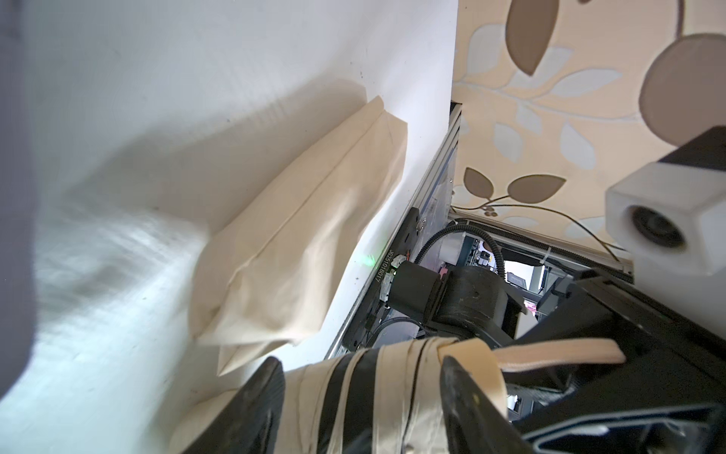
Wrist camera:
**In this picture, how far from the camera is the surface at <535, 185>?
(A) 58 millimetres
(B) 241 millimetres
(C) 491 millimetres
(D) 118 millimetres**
C

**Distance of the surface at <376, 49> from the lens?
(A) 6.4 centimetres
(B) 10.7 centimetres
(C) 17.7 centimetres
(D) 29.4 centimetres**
C

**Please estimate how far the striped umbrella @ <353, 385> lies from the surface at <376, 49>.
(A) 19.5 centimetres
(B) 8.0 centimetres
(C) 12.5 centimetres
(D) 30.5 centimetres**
A

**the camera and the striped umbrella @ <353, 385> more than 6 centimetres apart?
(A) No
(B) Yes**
B

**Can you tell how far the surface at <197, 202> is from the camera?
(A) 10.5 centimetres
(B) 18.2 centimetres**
A

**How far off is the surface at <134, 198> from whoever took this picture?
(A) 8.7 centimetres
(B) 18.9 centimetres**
A

